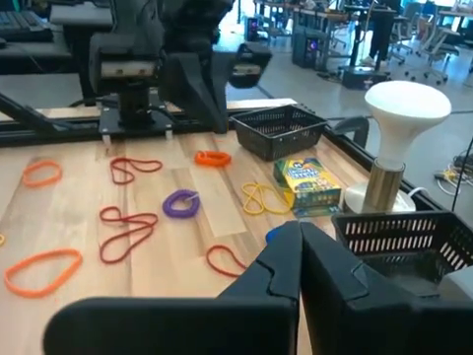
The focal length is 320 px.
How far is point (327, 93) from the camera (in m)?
3.86
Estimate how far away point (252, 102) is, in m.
0.80
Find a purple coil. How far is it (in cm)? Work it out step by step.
Location: (182, 195)
Endpoints: (163, 204), (199, 204)
Span in the image = 199 - 163 = 36 px
Real span: about 4.8 cm
Depth = focal length * real span / span in the image = 320 * 4.8 / 36 = 42.7 cm
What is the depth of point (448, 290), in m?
0.17
